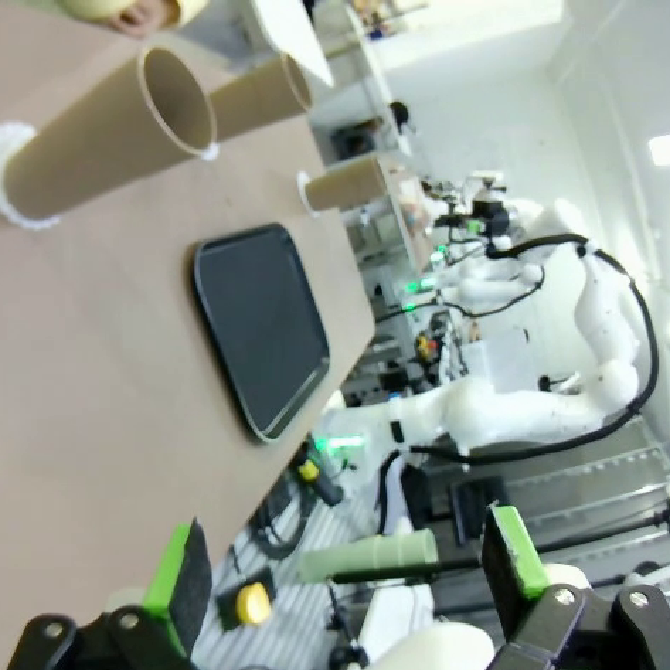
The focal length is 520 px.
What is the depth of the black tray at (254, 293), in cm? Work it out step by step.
Real span ≈ 26.0 cm
Opposite edges: (233, 235), (295, 413)
Apparent span = √((295 - 233)² + (413 - 235)²) = 188 px
Distance = focal length × real span / apparent span = 520 × 26.0 / 188 = 71.9 cm
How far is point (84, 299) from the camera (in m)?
0.411
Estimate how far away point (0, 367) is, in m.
0.319
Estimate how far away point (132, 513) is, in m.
0.407
